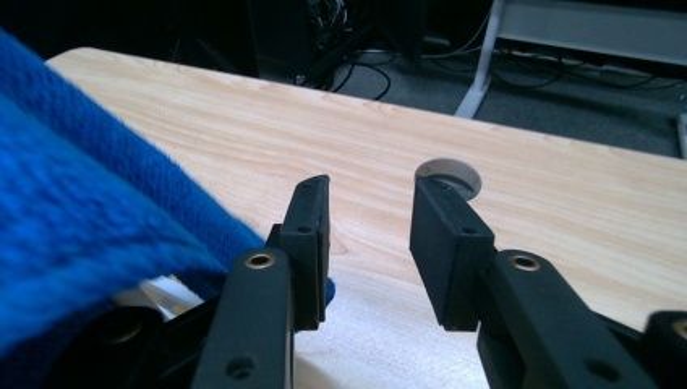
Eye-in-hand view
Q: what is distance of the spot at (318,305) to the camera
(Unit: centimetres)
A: 7.9 centimetres
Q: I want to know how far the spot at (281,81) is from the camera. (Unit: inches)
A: 64.3 inches
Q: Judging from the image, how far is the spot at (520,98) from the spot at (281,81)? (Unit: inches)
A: 41.2 inches
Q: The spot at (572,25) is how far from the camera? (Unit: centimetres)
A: 118.3 centimetres
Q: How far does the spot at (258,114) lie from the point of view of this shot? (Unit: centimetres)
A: 34.9 centimetres
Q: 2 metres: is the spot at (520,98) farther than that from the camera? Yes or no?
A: No
